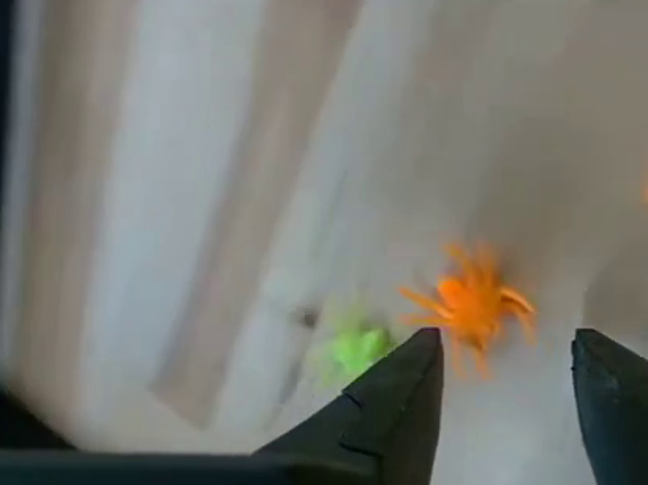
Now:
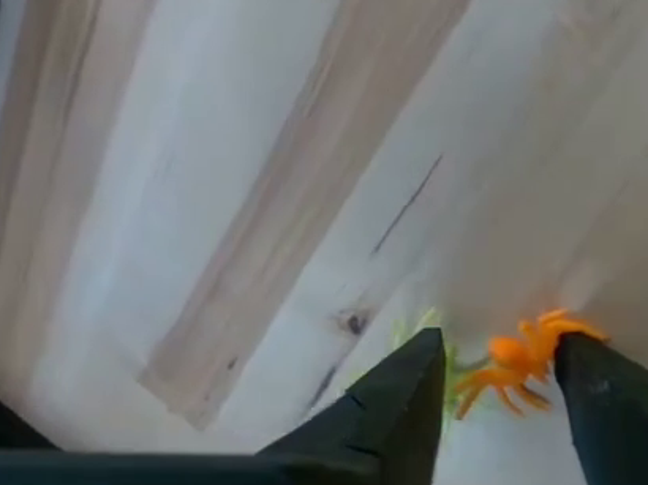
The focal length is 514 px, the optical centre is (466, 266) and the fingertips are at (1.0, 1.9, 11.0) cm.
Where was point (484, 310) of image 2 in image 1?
[406, 289]
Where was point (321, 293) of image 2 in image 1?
[281, 296]
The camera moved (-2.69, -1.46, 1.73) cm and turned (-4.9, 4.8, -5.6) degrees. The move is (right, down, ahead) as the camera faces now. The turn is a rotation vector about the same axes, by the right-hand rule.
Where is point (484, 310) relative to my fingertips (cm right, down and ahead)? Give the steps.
In image 1: (406, 289)
Lens distortion: small
Corrected for the turn = (406, 289) rotated by (4.9, -4.8, 5.6) degrees = (362, 237)
Parallax in x = 362 - 484 = -122 px
Pixels from centre = 362 - 466 = -104 px
Depth = (focal length * move right - pixels from centre * move ahead) / parallax = (514 * (-2.69) - (-104) * 1.73) / (-122) = (-1382.66 - (-179.92)) / (-122) = -1202.74 / (-122) = 9.9 cm
Right of the camera = (x - centre x) * depth / focal length = (484 - 466) * 9.9 / 514 = 0.3 cm
Down from the camera = (y - centre y) * depth / focal length = (310 - 266) * 9.9 / 514 = 0.8 cm
From the fingertips = (right, down, depth) - fingertips = (0.3, 0.8, 9.9) - (1.0, 1.9, 11.0) = (-0.7, -1.1, -1.1) cm
Between the fingers? maybe
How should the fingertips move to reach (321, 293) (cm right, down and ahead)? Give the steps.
In image 1: (281, 296)
Lens distortion: small
Corrected for the turn = (281, 296) rotated by (4.9, -4.8, 5.6) degrees = (231, 231)
Parallax in x = 231 - 321 = -90 px
Pixels from centre = 231 - 466 = -235 px
Depth = (focal length * move right - pixels from centre * move ahead) / parallax = (514 * (-2.69) - (-235) * 1.73) / (-90) = (-1382.66 - (-406.55)) / (-90) = -976.11 / (-90) = 10.8 cm
Right of the camera = (x - centre x) * depth / focal length = (321 - 466) * 10.8 / 514 = -3.0 cm
Down from the camera = (y - centre y) * depth / focal length = (293 - 266) * 10.8 / 514 = 0.6 cm
From the fingertips = (right, down, depth) - fingertips = (-3.0, 0.6, 10.8) - (1.0, 1.9, 11.0) = (-4.0, -1.3, -0.2) cm
Between the fingers? maybe
